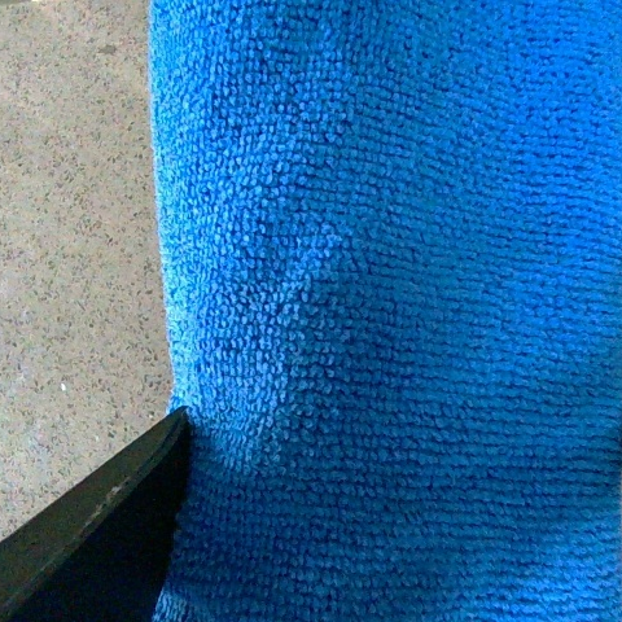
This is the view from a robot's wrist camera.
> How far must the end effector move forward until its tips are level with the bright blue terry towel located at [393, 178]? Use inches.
0.3
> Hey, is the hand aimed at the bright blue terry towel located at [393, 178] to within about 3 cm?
No.
